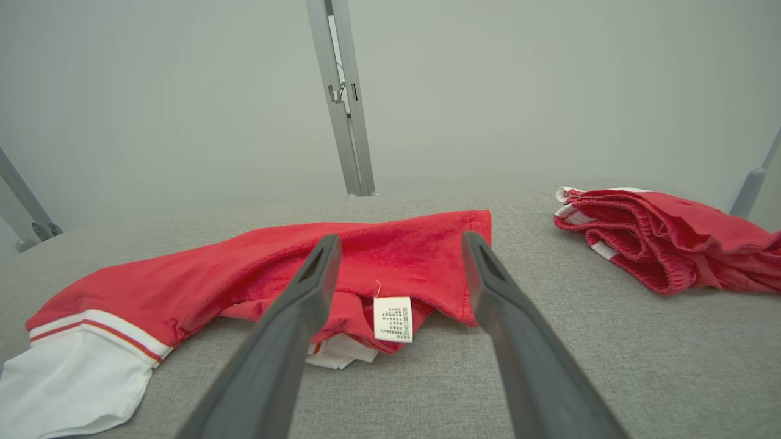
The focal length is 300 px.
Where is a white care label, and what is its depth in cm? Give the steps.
Location: (393, 319)
Opposite edges: (392, 297), (392, 341)
Size in the image = 341 - 297 = 44 px
Real size ≈ 2.9 cm
Depth = focal length · real size / size in the image = 300 · 2.9 / 44 = 19.8 cm
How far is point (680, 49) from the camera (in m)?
0.58
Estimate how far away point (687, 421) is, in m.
0.16
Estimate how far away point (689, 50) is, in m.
0.58
